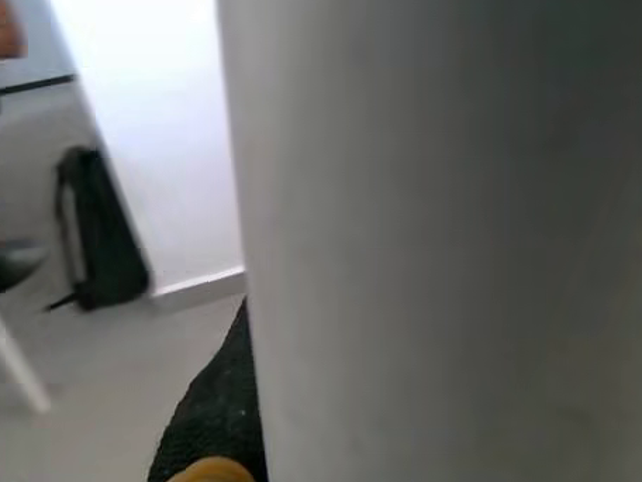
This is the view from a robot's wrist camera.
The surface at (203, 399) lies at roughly 3 in from the camera.
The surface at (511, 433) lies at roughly 2 in from the camera.
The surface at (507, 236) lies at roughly 2 in from the camera.
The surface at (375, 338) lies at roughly 2 in from the camera.
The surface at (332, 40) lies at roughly 2 in from the camera.
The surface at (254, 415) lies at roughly 3 in from the camera.
